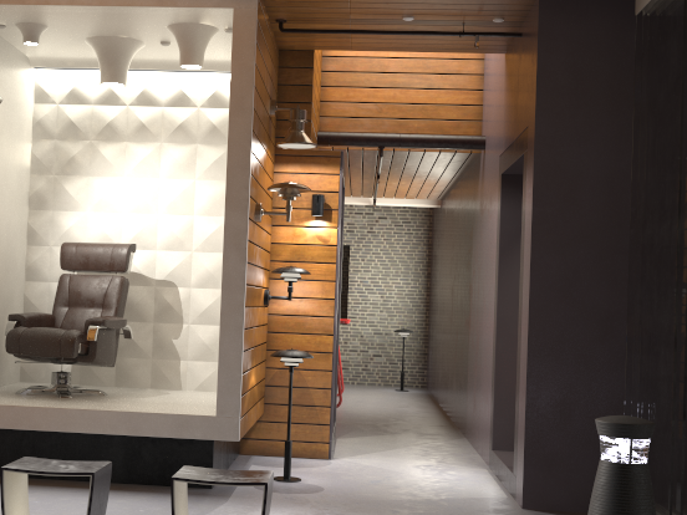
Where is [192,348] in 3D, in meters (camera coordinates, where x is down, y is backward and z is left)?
(0.69, -8.21, 1.14)

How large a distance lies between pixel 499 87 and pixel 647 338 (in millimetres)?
3132

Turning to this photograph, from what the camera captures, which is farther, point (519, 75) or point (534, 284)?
point (519, 75)

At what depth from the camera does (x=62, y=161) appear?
827 centimetres

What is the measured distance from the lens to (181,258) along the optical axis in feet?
27.0

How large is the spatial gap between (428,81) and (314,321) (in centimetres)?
267

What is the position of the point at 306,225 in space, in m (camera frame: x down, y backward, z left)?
(-0.24, -8.29, 0.28)

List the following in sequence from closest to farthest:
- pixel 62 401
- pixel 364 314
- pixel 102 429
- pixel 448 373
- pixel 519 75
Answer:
pixel 102 429
pixel 62 401
pixel 519 75
pixel 448 373
pixel 364 314

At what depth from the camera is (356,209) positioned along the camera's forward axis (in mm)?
16140

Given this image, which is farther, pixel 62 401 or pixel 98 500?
pixel 62 401

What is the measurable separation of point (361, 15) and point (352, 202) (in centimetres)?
724

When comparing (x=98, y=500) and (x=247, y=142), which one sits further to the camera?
(x=247, y=142)

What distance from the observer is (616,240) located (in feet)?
21.9

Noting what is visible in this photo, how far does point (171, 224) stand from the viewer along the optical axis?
27.1 ft

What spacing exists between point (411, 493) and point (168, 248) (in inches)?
105

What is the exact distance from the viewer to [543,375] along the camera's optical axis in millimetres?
6646

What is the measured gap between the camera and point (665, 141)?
5783 millimetres

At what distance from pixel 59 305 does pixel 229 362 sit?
1.88m

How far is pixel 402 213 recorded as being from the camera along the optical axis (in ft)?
52.9

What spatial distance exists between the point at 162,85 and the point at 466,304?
12.5 ft

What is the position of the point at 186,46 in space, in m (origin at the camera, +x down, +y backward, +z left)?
(-1.36, -7.07, 1.02)

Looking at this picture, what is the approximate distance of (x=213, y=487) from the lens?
22.2 ft

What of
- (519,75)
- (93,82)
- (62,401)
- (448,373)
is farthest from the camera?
(448,373)
